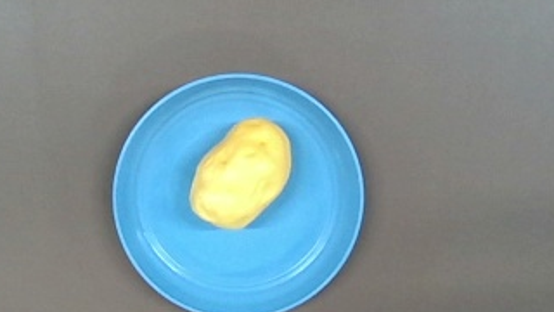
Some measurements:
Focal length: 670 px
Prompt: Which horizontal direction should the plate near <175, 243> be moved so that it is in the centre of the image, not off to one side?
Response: right

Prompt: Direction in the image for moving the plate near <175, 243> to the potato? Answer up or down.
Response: up

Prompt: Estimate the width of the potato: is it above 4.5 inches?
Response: No.

